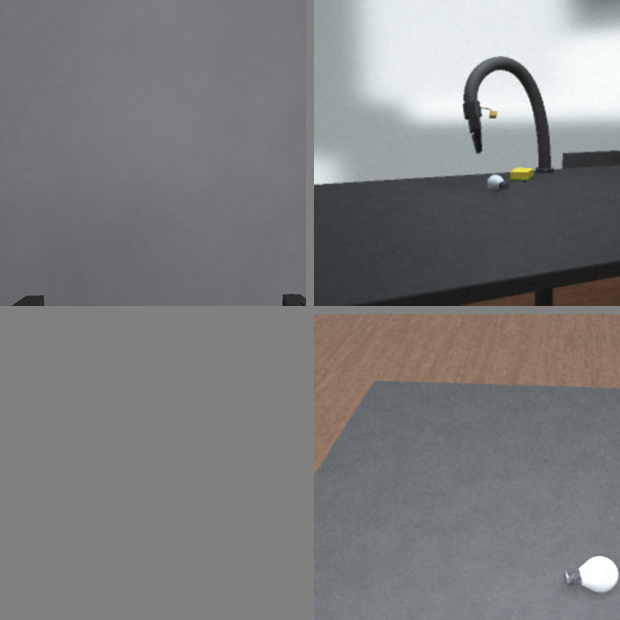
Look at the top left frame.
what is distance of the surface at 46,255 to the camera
26.2 cm.
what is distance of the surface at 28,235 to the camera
26.0 cm.
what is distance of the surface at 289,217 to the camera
28.3 cm.
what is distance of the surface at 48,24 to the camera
25.3 cm.
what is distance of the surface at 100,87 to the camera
26.0 cm.
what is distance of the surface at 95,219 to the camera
26.5 cm.
